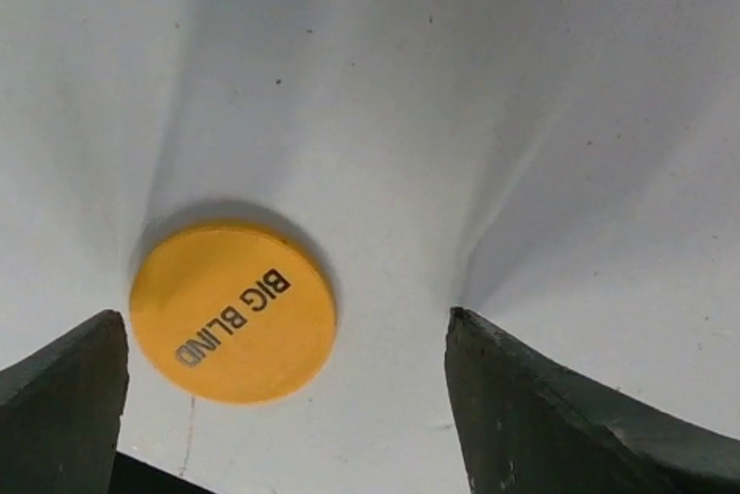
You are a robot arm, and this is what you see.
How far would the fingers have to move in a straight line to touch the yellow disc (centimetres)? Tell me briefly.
I'd put it at 1.3 centimeters.
